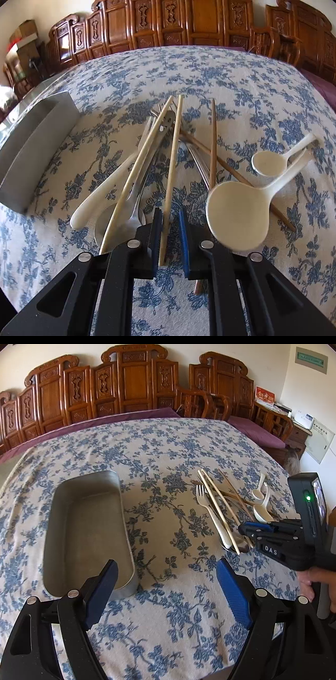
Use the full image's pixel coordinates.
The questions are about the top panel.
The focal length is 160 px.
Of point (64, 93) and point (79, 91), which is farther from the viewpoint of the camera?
point (79, 91)

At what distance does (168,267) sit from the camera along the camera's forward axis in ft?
0.34

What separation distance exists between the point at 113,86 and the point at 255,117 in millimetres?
286

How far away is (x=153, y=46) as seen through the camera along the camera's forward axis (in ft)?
3.22

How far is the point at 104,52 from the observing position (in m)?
1.07

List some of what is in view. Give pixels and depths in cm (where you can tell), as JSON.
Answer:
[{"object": "pale chopstick", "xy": [172, 159], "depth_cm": 14.2}, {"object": "small white spoon", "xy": [269, 162], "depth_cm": 13.1}, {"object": "large white spoon", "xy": [239, 214], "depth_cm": 10.4}, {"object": "white fork", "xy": [98, 194]}, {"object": "metal spoon", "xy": [130, 222], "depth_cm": 12.6}, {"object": "tray", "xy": [29, 151]}]

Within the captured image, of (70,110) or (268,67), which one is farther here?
(268,67)

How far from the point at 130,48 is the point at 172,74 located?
1.12 metres

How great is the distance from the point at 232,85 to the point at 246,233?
0.850ft

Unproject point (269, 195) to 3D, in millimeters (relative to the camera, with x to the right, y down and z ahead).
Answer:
(87, 23, 115)

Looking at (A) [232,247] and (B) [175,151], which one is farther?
(B) [175,151]

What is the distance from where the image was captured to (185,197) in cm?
13.8

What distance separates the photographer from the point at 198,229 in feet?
0.30

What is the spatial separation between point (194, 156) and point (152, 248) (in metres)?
0.11

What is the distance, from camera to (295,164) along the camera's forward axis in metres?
0.12

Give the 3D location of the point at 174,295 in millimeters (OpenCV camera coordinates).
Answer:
(4, 95, 91)

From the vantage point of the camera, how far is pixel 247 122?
7.37 inches

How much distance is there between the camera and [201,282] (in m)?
0.09
